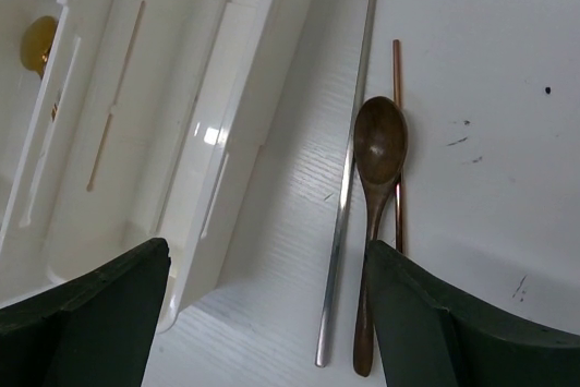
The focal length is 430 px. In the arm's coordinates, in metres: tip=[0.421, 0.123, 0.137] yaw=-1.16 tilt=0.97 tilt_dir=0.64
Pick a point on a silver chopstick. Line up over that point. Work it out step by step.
Silver chopstick: pixel (343, 202)
Where the gripper would land: (335, 236)
Error right in the image ≈ 0.006 m
Error up in the image ≈ 0.021 m
Image right, in the arm's axes = (cos(yaw), sin(yaw)) = (cos(-1.16), sin(-1.16)) = (0.399, -0.917)
Image up, in the arm's axes = (-sin(yaw), cos(yaw)) = (0.917, 0.399)
Move = error right × image right + error up × image up = 0.006 × (0.399, -0.917) + 0.021 × (0.917, 0.399) = (0.022, 0.003) m
Goal = tip + move = (0.421, 0.123) + (0.022, 0.003) = (0.443, 0.126) m
Length of the move = √(0.022² + 0.003²) = 0.022 m
Lined up to begin with (within 0.02 m)? 0.022 ≥ 0.02, so no
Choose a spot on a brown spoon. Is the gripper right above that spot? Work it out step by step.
Brown spoon: pixel (379, 123)
Where the gripper would land: (335, 236)
Error right in the image ≈ 0.030 m
Error up in the image ≈ 0.063 m
Image right, in the arm's axes = (cos(yaw), sin(yaw)) = (cos(-1.16), sin(-1.16)) = (0.399, -0.917)
Image up, in the arm's axes = (-sin(yaw), cos(yaw)) = (0.917, 0.399)
Move = error right × image right + error up × image up = 0.030 × (0.399, -0.917) + 0.063 × (0.917, 0.399) = (0.070, -0.002) m
Goal = tip + move = (0.421, 0.123) + (0.070, -0.002) = (0.491, 0.121) m
Length of the move = √(0.070² + (-0.002)²) = 0.070 m
Lined up (within 0.02 m)? 0.070 ≥ 0.02, so no
